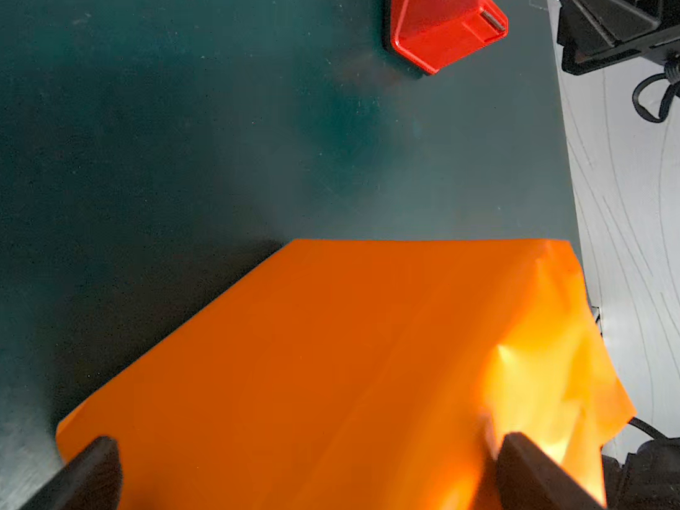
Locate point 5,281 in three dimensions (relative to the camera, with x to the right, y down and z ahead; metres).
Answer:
(-0.110, 0.008, 0.129)

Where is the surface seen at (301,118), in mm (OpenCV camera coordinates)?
(-22, -72, 228)

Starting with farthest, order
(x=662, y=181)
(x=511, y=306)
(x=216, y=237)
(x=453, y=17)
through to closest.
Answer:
(x=662, y=181) → (x=453, y=17) → (x=216, y=237) → (x=511, y=306)

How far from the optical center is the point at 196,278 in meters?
0.18

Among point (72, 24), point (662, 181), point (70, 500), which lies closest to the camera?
point (70, 500)

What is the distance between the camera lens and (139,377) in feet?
0.48

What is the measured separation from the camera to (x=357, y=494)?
3.32 inches

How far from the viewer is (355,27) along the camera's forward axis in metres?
0.26

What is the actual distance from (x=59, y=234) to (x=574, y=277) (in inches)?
6.86

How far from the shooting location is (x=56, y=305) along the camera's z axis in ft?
0.46

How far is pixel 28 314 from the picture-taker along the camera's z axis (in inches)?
5.28

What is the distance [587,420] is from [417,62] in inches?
9.76

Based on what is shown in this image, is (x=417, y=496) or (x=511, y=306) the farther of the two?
(x=511, y=306)

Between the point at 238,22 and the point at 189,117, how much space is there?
0.06 metres

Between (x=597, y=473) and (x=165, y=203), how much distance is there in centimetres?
17.1

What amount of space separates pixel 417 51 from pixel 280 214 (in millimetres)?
163

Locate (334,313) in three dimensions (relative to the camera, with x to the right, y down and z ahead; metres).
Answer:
(-0.002, 0.018, 0.140)

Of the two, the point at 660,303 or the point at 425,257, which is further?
the point at 660,303

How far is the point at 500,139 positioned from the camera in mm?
435

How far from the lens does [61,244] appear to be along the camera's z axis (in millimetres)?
141

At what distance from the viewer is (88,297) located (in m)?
0.15

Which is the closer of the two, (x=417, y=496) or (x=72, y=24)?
(x=417, y=496)

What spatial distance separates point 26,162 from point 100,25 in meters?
0.06
